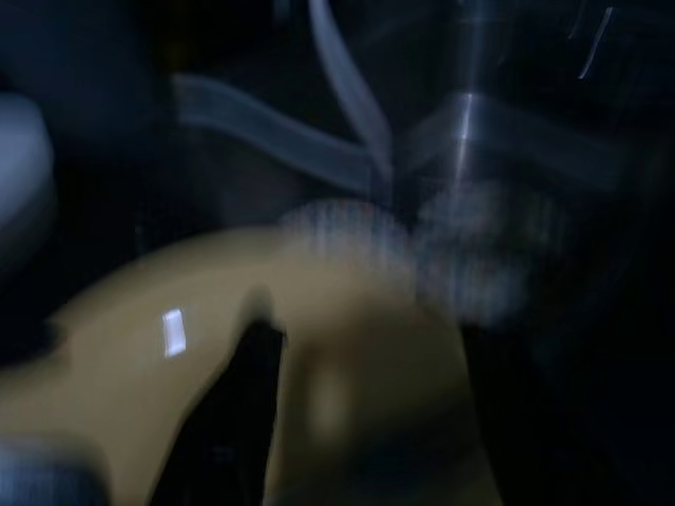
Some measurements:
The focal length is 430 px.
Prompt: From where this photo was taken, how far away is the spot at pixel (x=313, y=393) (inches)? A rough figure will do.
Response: ~6 in

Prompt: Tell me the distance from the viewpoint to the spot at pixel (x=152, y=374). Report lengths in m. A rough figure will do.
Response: ~0.18 m

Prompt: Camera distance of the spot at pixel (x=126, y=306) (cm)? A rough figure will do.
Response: ~19 cm

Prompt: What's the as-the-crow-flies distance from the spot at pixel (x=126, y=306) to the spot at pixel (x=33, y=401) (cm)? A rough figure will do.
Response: ~5 cm

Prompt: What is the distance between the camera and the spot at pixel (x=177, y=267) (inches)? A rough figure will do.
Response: ~8 in

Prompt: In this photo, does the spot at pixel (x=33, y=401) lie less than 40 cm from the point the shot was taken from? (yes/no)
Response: yes

